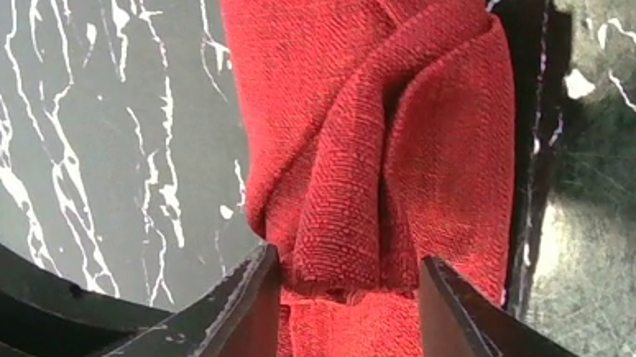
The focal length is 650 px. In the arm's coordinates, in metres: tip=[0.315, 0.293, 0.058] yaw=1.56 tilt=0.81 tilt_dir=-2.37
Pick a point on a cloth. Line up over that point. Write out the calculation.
Cloth: at (378, 96)
Going straight down, the gripper lands at: (342, 270)
Offset right in the picture ≈ 0.005 m
Offset up in the picture ≈ 0.039 m
Picture right, in the arm's axes = (cos(yaw), sin(yaw)) = (cos(1.56), sin(1.56)) = (0.011, 1.000)
Picture up, in the arm's axes = (-sin(yaw), cos(yaw)) = (-1.000, 0.011)
Move = offset right × picture right + offset up × picture up = 0.005 × (0.011, 1.000) + 0.039 × (-1.000, 0.011) = (-0.039, 0.005) m
Target = tip + move = (0.315, 0.293) + (-0.039, 0.005) = (0.276, 0.298) m
Length of the move = √((-0.039)² + 0.005²) = 0.039 m
Lined up before the move (within 0.02 m)? 0.039 ≥ 0.02, so no
